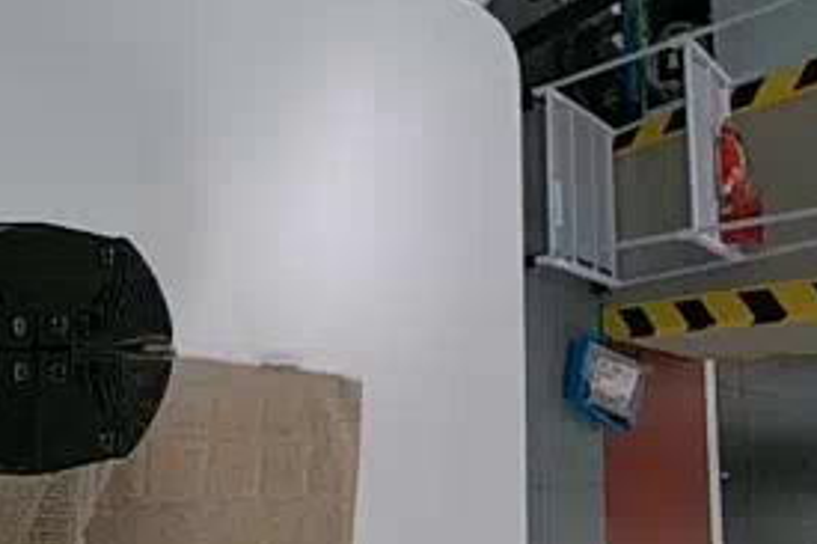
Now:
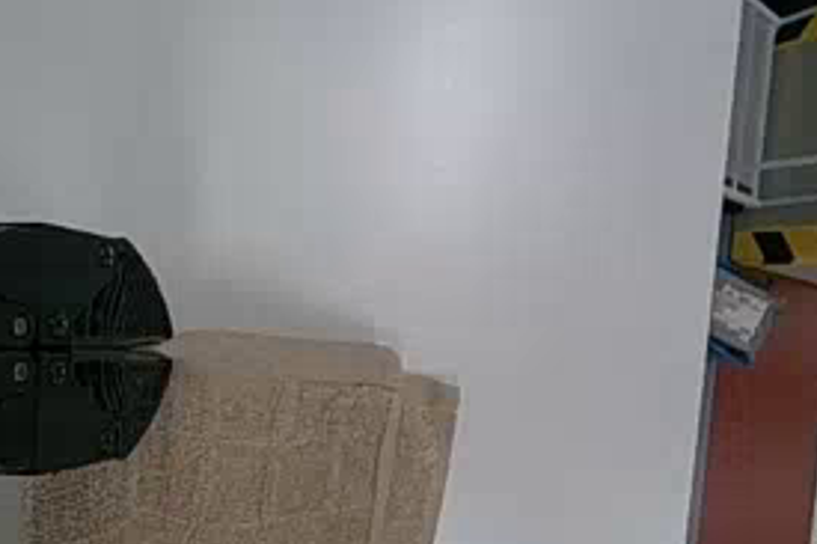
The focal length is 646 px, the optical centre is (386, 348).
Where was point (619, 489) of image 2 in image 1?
[456, 456]
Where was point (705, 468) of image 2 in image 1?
[605, 533]
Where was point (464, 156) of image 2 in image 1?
[285, 157]
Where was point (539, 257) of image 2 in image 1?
[359, 245]
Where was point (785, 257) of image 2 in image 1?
[647, 329]
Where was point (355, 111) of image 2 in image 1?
[184, 112]
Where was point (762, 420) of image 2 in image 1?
[651, 485]
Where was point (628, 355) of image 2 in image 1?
[451, 337]
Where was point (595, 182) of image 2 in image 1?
[405, 191]
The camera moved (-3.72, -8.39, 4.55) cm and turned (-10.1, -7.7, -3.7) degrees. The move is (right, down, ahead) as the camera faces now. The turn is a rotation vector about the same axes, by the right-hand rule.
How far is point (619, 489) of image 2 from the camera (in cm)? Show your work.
In image 1: (456, 456)
Lens distortion: small
Without the rotation = (456, 456) rotated by (10.1, 7.7, 3.7) degrees = (541, 349)
Shift in y = 349 − 489 = -140 px
Pixels from centre = 349 − 348 = 1 px
Depth = (focal length × move down − pixels from centre × move ahead) / shift = (646 × (-8.39) − 1 × 4.55) / (-140) = (-5419.94 − 4.55) / (-140) = -5424.49 / (-140) = 38.7 cm
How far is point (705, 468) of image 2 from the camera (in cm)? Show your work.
In image 1: (605, 533)
Lens distortion: small
Without the rotation = (605, 533) rotated by (10.1, 7.7, 3.7) degrees = (688, 438)
Shift in y = 438 − 468 = -30 px
Pixels from centre = 438 − 348 = 90 px
Depth = (focal length × move down − pixels from centre × move ahead) / shift = (646 × (-8.39) − 90 × 4.55) / (-30) = (-5419.94 − 409.5) / (-30) = -5829.44 / (-30) = 194.3 cm
